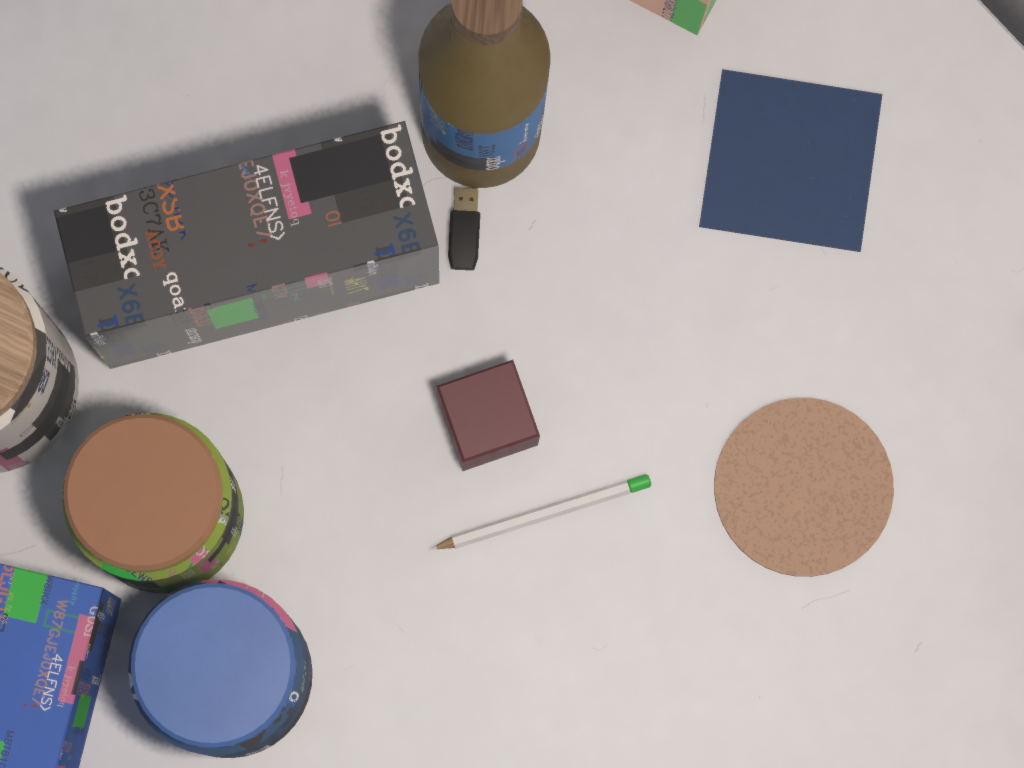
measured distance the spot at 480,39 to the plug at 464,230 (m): 0.22
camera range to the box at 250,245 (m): 1.30
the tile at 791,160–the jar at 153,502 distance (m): 0.37
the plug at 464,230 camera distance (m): 1.40
